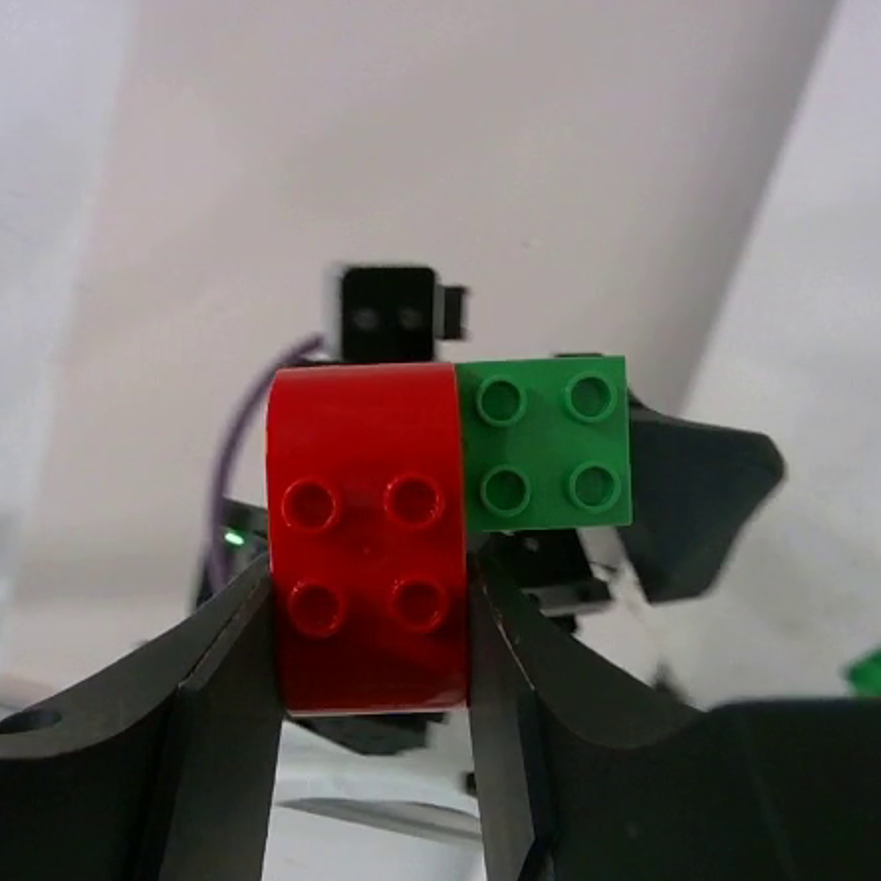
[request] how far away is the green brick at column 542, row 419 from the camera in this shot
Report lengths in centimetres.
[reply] 14.0
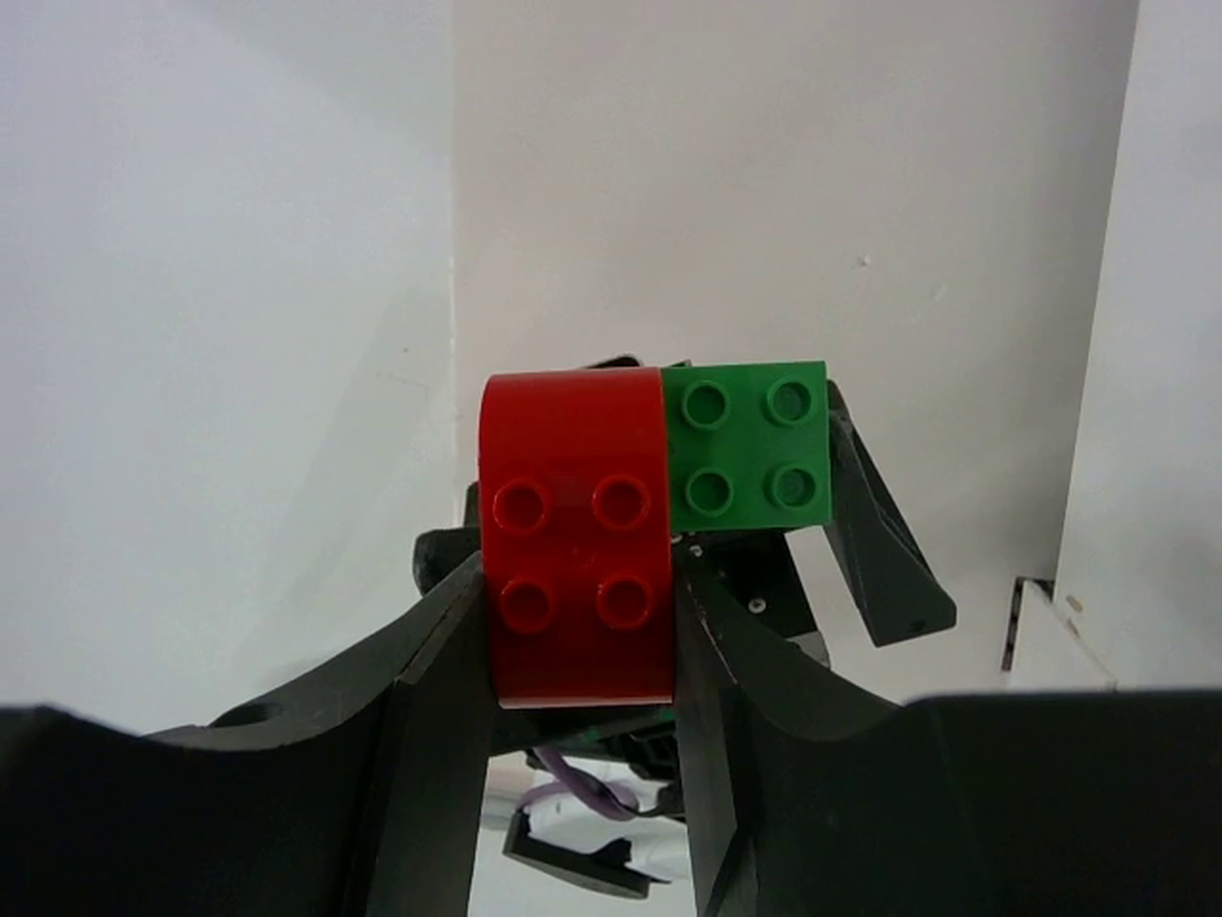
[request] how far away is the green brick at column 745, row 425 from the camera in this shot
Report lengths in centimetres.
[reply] 13.9
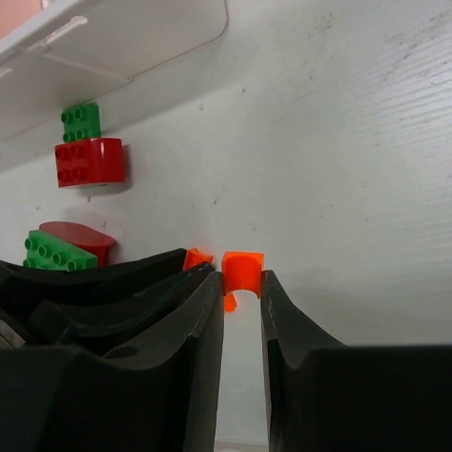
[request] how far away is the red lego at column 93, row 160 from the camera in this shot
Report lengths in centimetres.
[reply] 26.5
